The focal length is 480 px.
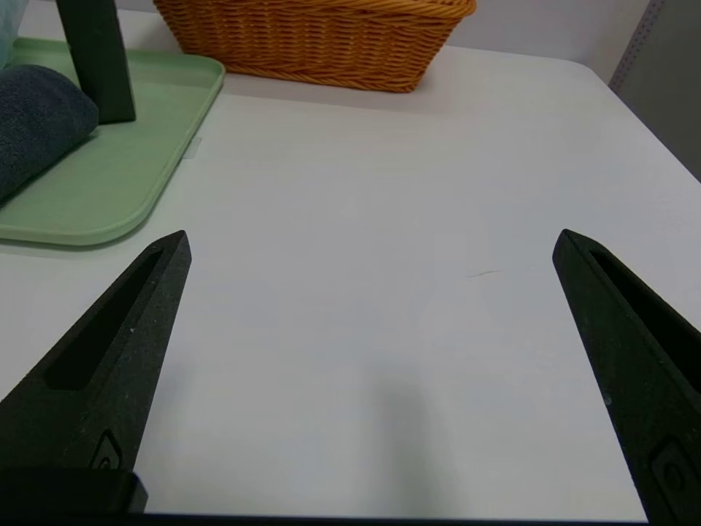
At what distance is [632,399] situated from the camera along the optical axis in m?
0.086

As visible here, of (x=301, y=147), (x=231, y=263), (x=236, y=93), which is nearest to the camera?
(x=231, y=263)

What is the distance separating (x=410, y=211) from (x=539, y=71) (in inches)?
13.28

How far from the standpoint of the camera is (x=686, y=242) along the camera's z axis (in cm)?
31.9

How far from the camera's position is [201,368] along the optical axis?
20.4cm

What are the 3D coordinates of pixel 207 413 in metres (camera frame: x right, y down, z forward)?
(-0.058, 0.061, 0.189)

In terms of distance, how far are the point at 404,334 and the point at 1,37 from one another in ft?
1.200

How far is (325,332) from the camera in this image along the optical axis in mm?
227

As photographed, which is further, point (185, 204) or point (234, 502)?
point (185, 204)

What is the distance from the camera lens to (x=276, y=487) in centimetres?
17.1

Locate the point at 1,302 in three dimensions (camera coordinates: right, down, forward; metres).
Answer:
(-0.166, 0.019, 0.216)

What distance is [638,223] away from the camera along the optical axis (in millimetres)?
330

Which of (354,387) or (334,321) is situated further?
(334,321)

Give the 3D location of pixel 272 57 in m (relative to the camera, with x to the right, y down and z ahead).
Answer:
(-0.072, -0.188, 0.430)

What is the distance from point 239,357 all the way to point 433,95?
1.120 ft

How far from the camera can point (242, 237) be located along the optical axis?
0.887 ft

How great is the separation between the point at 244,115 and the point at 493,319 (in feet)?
0.836

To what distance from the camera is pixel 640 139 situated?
1.419 feet

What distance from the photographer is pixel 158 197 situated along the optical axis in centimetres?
28.7

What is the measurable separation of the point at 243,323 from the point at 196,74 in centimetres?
29.2

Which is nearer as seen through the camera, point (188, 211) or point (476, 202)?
point (188, 211)

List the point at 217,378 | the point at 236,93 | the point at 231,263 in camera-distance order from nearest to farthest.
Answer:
1. the point at 217,378
2. the point at 231,263
3. the point at 236,93

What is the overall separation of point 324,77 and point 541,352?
32.3 cm
